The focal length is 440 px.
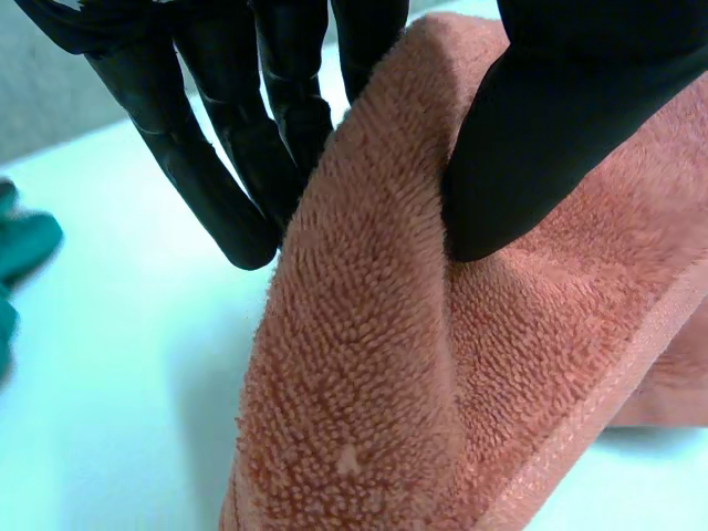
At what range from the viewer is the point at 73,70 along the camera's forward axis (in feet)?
1.709

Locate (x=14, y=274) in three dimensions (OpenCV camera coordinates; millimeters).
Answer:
(-236, 4, 298)

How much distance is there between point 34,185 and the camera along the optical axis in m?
0.456

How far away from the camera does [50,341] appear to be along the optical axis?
0.257 meters

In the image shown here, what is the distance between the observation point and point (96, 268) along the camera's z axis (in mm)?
309

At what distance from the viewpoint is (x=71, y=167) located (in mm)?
476

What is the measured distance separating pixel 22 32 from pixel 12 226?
312 mm

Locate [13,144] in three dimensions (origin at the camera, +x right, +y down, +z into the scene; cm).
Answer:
(-41.6, -15.3, 52.5)

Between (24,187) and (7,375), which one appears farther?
(24,187)

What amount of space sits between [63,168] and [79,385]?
0.350 m

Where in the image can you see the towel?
[443, 366]

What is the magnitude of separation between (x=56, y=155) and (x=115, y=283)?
33.6 centimetres

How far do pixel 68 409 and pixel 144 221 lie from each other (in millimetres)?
171

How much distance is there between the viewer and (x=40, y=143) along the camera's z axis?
538 millimetres

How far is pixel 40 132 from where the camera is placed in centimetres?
53.3

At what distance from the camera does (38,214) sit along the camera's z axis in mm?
331

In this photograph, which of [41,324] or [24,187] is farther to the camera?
[24,187]

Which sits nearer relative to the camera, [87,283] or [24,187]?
[87,283]
